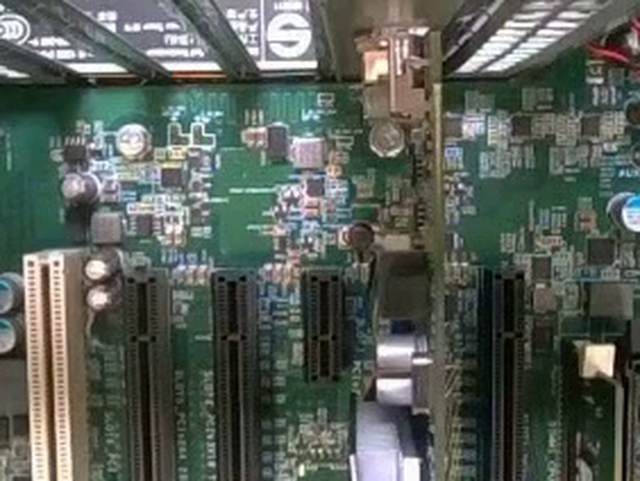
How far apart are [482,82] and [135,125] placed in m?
0.080

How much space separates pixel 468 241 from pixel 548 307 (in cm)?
2.4

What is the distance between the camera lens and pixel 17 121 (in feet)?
0.682

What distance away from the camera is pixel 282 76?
0.204m

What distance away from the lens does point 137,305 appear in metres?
0.205

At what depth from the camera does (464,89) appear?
0.206m

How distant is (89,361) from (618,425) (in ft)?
0.407

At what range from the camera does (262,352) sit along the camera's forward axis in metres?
0.209

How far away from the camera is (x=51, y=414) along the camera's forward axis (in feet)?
0.657

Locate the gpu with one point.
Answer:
(391, 459)

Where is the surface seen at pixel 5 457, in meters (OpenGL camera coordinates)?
(-0.075, -0.052, -0.211)

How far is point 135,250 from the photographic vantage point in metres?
0.209

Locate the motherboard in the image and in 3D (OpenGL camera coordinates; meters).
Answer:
(275,193), at (-0.010, 0.011, -0.208)

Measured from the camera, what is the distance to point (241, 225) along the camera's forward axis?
0.683 ft

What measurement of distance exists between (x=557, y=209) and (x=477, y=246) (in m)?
0.020

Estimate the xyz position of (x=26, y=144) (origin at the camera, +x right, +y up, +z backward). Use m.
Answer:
(-0.068, 0.022, -0.208)
